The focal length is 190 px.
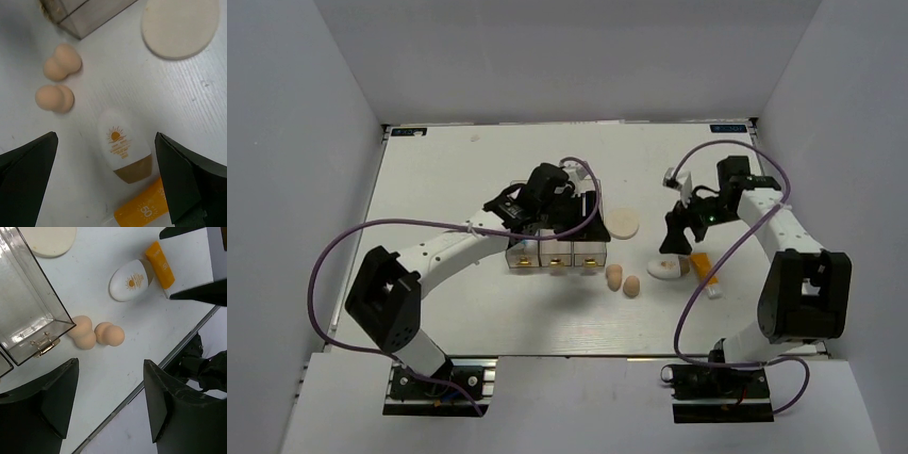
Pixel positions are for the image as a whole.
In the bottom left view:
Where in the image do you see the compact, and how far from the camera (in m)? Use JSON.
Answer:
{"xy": [129, 280], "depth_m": 0.317}

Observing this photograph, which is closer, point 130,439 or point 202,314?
point 130,439

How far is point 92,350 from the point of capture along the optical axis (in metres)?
0.322

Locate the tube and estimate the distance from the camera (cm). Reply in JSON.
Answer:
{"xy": [160, 264], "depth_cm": 36.6}

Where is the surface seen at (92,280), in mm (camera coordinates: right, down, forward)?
(-33, -97, 300)

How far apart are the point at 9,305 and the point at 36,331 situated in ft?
0.152

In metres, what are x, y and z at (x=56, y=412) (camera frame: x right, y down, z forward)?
(-0.030, 0.038, 0.098)

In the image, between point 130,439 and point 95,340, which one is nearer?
point 95,340

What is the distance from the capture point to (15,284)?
0.772 ft

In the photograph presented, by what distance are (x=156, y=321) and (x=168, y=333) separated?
0.057 metres

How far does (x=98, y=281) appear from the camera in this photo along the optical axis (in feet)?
1.006

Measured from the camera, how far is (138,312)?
0.374 meters

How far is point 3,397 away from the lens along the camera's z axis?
2.82 inches

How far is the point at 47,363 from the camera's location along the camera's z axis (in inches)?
10.97

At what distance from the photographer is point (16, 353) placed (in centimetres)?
22.5

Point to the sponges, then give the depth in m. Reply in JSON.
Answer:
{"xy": [82, 332], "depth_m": 0.267}

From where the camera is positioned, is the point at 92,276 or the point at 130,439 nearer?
the point at 92,276

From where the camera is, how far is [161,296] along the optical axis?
1.340 feet

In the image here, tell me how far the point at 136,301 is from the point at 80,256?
0.454ft

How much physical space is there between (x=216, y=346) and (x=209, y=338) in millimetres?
72
